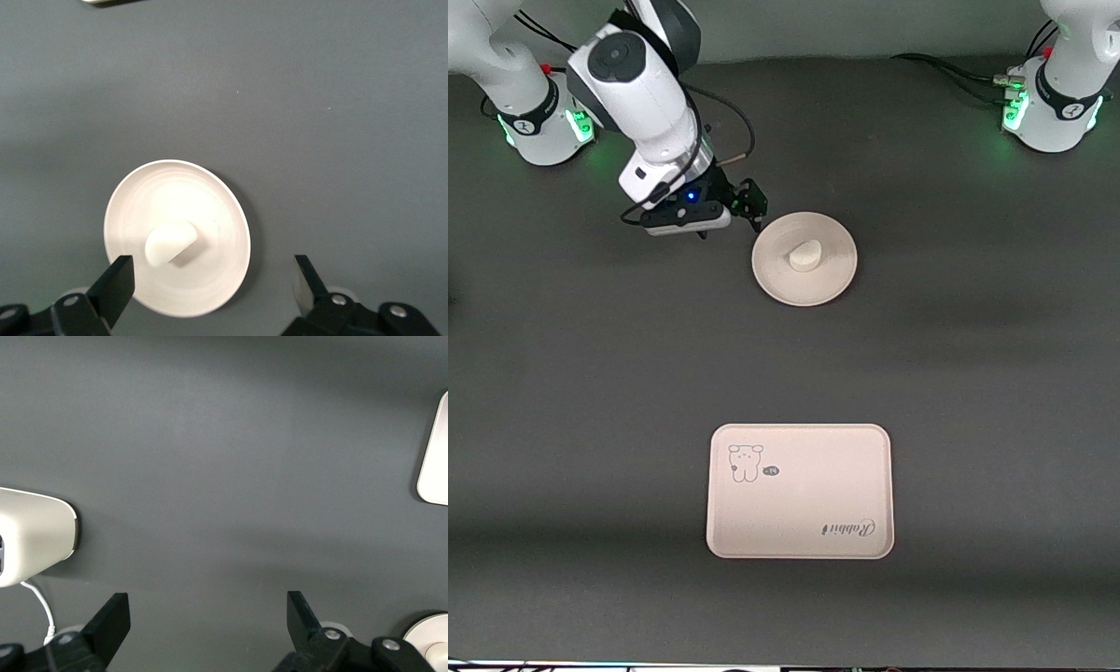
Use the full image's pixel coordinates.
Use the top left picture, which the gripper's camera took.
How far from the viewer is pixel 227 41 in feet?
1.081

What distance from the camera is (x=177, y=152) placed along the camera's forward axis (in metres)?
0.354

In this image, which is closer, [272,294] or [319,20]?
[319,20]

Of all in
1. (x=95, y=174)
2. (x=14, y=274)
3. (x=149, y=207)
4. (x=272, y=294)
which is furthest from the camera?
(x=14, y=274)

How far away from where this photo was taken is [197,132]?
1.136 ft

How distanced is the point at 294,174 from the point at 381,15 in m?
0.193

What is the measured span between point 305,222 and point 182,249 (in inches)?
5.80

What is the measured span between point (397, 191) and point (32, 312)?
1.825ft

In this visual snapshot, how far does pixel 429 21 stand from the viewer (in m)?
0.277

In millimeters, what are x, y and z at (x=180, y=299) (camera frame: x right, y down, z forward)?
(-57, 166, 343)

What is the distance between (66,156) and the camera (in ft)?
1.303

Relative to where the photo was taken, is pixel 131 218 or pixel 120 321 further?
pixel 120 321

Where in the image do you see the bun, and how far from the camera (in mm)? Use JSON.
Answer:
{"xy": [169, 244], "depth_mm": 308}

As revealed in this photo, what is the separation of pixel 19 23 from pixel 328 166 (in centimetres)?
48.8

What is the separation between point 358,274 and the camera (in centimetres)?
30.9

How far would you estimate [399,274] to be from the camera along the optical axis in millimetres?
298

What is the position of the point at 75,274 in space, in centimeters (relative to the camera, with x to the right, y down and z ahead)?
(-22.8, 15.9, 40.6)

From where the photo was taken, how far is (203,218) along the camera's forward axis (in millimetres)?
334
